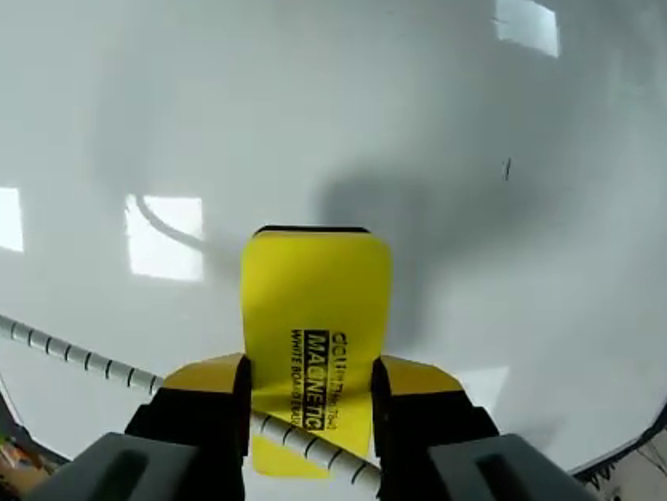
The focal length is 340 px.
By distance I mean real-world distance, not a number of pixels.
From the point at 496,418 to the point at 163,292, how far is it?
0.27m

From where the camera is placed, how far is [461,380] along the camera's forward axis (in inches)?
8.40

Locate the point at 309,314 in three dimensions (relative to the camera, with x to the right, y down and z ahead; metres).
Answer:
(-0.008, 0.021, 0.109)

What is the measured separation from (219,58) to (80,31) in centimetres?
10.8

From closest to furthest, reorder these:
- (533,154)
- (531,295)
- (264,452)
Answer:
(264,452), (533,154), (531,295)

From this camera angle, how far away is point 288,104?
0.521 ft

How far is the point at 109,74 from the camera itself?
146 mm

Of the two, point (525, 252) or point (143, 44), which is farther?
point (525, 252)

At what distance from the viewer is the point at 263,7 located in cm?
14.2

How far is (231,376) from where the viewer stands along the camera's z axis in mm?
95

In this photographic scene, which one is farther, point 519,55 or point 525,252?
point 525,252

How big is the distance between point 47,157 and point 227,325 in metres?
0.17

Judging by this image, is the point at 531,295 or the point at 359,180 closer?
the point at 359,180

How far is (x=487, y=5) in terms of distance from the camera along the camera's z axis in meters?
0.14

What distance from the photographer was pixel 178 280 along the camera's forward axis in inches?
7.22

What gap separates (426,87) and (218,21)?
119mm

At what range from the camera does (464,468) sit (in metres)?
0.06

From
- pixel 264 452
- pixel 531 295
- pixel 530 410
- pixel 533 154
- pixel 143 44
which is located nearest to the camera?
pixel 264 452

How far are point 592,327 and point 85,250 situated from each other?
379mm

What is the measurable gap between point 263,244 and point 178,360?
0.15 metres

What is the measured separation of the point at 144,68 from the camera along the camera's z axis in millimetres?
147

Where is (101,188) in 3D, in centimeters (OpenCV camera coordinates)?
(-13.9, -3.4, 16.5)

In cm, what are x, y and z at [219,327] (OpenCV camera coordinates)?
(-6.8, 4.8, 19.3)
